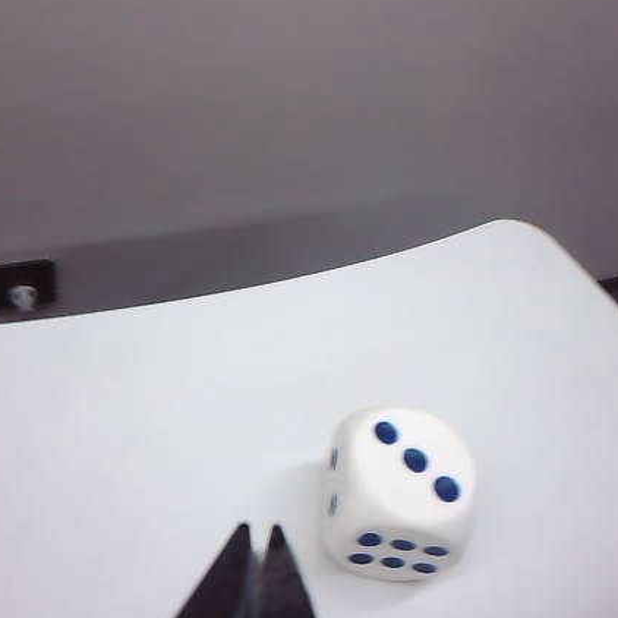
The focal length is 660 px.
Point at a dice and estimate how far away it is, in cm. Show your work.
Position in the image: (399, 486)
Opposite edges: (395, 580), (402, 409)
Span in pixels = sqrt((402 - 395)^2 + (580 - 409)^2) = 171 px
Real span ≈ 11.0 cm
Depth = focal length * real span / span in pixels = 660 * 11.0 / 171 = 42.5 cm
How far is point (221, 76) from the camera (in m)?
0.829
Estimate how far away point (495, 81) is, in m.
1.041
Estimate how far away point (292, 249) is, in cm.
112.4
